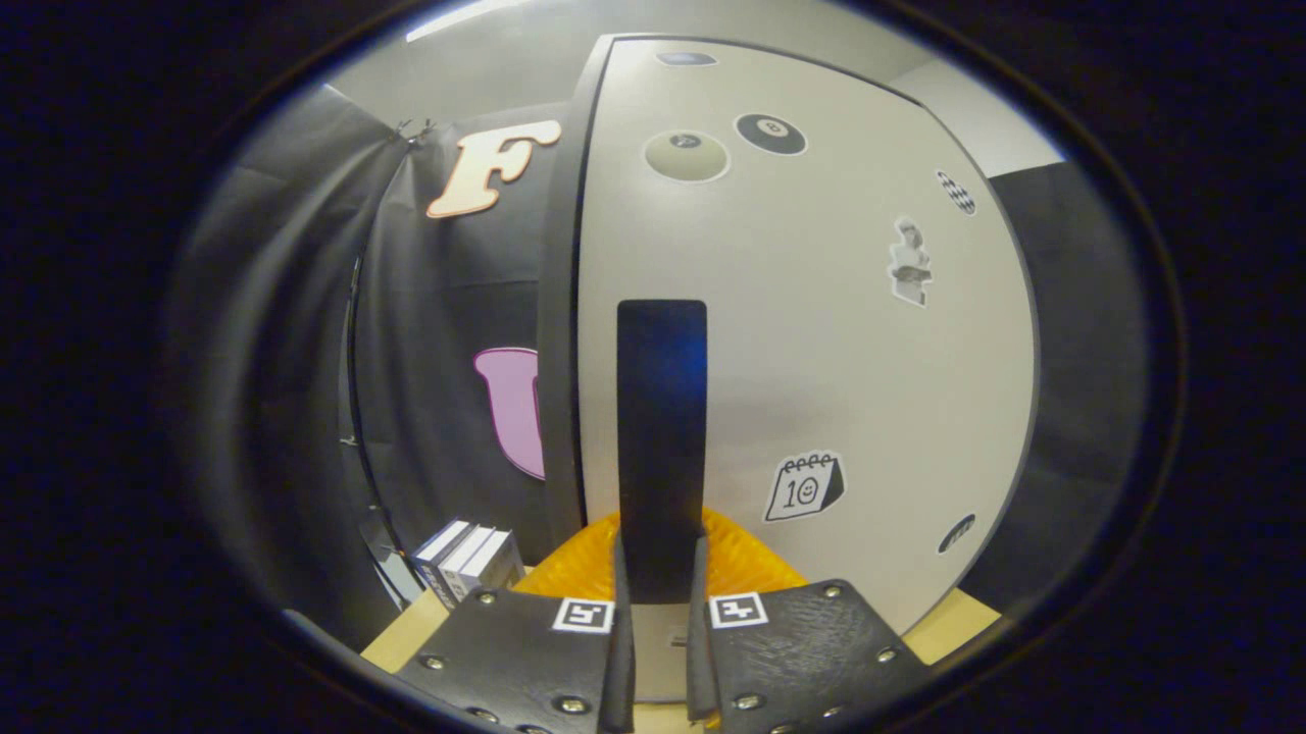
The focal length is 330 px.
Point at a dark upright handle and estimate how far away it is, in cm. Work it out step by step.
Pixel: (661, 438)
Edges: (617, 452), (705, 452)
Span in pixels = 705 − 617 = 88 px
Physical span ≈ 2.9 cm
Distance = focal length × physical span ÷ span in pixels = 330 × 2.9 ÷ 88 = 10.9 cm
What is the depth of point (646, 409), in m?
0.106
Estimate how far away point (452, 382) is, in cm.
49.3
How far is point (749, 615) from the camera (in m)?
0.060
